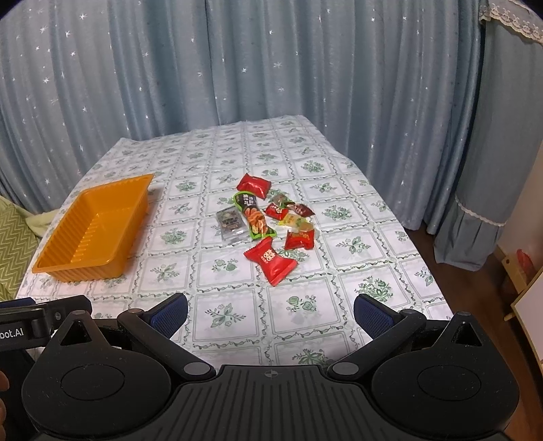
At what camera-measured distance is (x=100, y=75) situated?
69.7 cm

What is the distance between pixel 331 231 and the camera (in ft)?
1.395

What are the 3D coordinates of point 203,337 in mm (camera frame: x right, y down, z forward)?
(-86, 131, 298)

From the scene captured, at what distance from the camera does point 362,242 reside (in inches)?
15.62

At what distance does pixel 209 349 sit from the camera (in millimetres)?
284

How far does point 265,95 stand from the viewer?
35.83 inches

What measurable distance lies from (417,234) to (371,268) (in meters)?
1.364

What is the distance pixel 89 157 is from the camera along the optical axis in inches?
36.23

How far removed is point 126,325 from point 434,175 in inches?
60.41

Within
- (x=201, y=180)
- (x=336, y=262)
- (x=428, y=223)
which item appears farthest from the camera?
(x=428, y=223)

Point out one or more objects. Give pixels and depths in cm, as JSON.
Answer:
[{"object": "table", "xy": [305, 326], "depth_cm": 30.1}]

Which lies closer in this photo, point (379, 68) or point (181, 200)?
point (181, 200)

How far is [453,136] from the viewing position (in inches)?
39.90

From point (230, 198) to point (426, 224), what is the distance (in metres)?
1.483

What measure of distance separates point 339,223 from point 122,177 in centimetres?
63.1

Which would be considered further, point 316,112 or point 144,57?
point 316,112

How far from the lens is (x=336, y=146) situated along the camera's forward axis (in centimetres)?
112.5

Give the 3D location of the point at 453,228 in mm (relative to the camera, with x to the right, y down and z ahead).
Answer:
(1013, -36, 1139)
